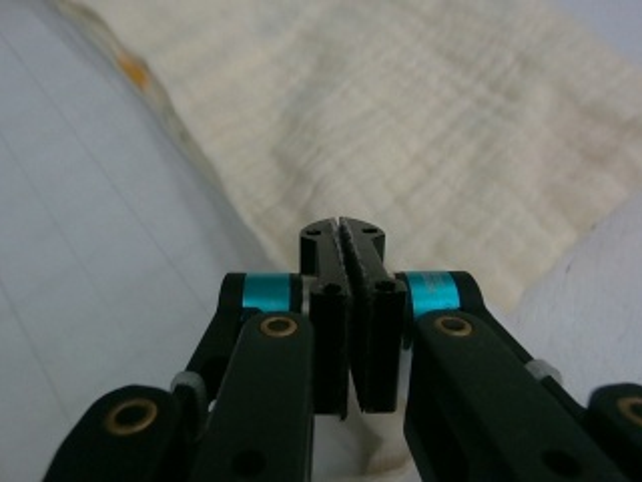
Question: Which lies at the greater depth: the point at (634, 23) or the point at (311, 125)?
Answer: The point at (634, 23) is the farther one.

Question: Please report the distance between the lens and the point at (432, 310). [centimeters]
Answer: 7.9cm, roughly.

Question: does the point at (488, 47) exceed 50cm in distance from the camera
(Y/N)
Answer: N

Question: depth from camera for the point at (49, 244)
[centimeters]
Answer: That's 14.3cm.

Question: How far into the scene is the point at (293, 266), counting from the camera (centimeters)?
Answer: Estimated at 13.4cm.

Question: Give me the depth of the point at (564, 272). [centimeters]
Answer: Looks like 14.1cm.

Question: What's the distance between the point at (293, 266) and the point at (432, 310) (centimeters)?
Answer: ~6.2cm

